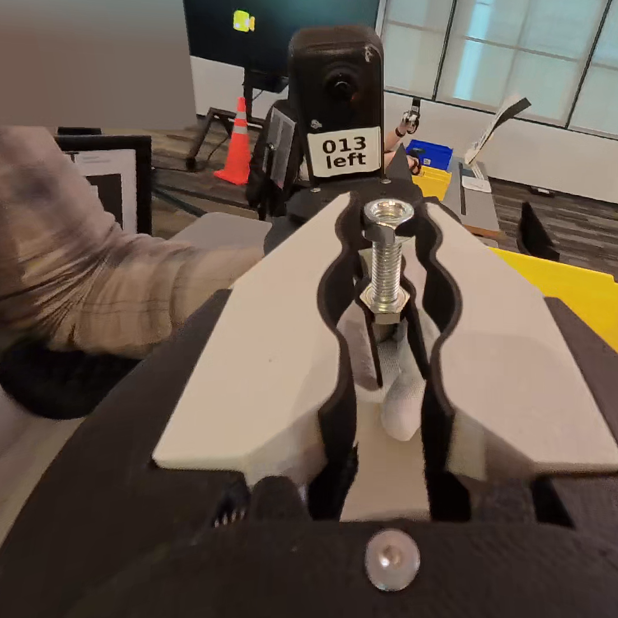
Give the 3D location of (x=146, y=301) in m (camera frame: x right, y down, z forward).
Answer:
(-0.138, -0.010, 0.432)

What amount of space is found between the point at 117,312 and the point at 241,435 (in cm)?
40.0

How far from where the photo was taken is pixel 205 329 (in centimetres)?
9.1

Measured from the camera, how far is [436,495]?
0.351 m

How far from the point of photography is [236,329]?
90 millimetres

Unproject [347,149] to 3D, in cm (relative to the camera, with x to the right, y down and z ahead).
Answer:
(2.2, -8.9, 24.0)

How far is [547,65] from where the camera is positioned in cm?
422.8

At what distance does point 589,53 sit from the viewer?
4043 millimetres

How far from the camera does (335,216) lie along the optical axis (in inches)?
4.68

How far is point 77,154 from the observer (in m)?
0.772

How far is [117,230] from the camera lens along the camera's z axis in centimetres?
47.7

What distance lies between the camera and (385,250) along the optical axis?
0.474 feet

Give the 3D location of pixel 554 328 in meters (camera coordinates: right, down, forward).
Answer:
(0.047, 0.004, 0.080)

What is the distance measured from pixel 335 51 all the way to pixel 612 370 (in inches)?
7.22

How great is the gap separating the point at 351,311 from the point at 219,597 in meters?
0.110
